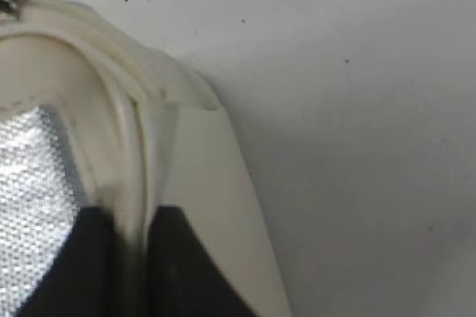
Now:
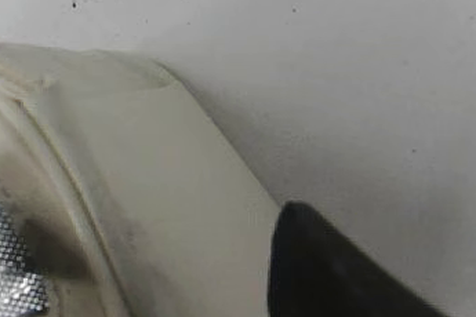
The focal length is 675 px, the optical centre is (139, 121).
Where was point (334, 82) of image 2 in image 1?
[368, 139]
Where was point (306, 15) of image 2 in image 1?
[358, 68]
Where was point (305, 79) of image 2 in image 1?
[340, 129]
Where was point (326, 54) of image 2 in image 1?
[367, 111]
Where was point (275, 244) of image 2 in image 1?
on the gripper
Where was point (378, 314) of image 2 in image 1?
on the gripper
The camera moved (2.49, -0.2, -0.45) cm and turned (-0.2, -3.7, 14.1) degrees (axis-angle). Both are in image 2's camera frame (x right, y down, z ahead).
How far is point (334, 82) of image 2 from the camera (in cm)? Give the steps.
Match in image 1: (368, 139)
Lens distortion: small
With the camera's turn undone = (368, 139) rotated by (0.2, 3.7, -14.1) degrees = (414, 74)
Disparity in x = 414 - 334 = 80 px
Pixels from centre = 414 - 139 = 275 px
Depth = (focal length * move right - pixels from centre * move ahead) / disparity = (675 * 2.49 - 275 * (-0.45)) / 80 = (1680.75 - (-123.75)) / 80 = 1804.5 / 80 = 22.6 cm
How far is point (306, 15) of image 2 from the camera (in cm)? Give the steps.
Match in image 1: (358, 68)
Lens distortion: small
With the camera's turn undone = (358, 68) rotated by (0.2, 3.7, -14.1) degrees = (386, 6)
Disparity in x = 386 - 306 = 80 px
Pixels from centre = 386 - 139 = 247 px
Depth = (focal length * move right - pixels from centre * move ahead) / disparity = (675 * 2.49 - 247 * (-0.45)) / 80 = (1680.75 - (-111.15)) / 80 = 1791.9 / 80 = 22.4 cm
